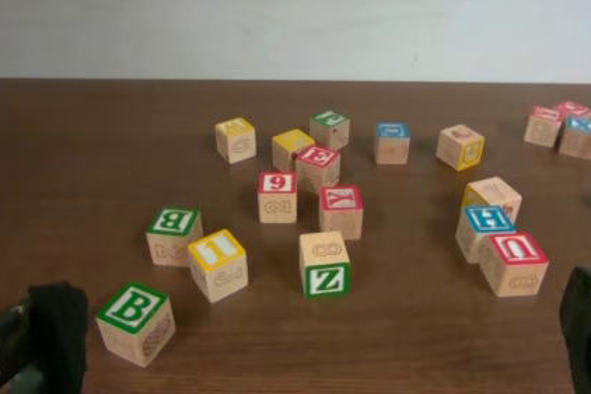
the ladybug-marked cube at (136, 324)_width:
1.6in.
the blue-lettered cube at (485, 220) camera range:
13.0in.
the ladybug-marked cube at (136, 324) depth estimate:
9.9in.
